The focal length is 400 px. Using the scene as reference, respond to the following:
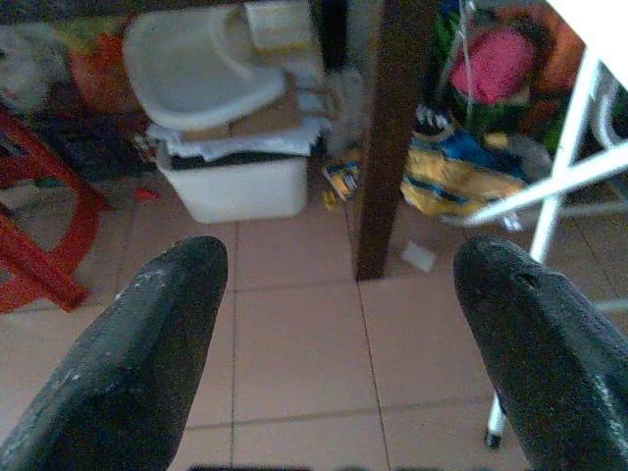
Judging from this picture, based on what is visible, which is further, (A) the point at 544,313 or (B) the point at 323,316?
(B) the point at 323,316

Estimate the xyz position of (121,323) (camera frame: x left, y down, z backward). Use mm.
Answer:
(31, 14, -62)

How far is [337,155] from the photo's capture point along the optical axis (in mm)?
964

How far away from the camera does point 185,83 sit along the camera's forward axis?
34.00 inches

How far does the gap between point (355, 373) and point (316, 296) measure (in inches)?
7.30

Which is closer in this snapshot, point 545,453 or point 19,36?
point 545,453

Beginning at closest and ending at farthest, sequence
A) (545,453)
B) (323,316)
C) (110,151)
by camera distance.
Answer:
1. (545,453)
2. (323,316)
3. (110,151)

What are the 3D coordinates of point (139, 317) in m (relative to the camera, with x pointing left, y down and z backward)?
(0.028, 0.013, -0.063)

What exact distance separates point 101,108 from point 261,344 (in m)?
0.686

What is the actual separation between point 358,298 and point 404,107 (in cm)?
49.2

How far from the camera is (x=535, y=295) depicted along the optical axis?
0.231 ft

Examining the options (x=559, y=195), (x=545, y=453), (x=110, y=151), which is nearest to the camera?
(x=545, y=453)

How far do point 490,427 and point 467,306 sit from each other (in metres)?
0.744

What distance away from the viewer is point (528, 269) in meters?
0.078

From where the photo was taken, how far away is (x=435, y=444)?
731mm

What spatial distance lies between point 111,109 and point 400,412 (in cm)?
95.0

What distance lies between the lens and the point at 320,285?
0.910 metres

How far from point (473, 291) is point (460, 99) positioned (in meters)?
0.894

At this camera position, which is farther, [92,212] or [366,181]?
[92,212]

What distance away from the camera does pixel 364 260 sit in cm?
82.2

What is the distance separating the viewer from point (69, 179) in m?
0.904

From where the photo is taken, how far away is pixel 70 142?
1.003 meters

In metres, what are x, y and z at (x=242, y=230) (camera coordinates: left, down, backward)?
(0.186, -0.011, -1.006)
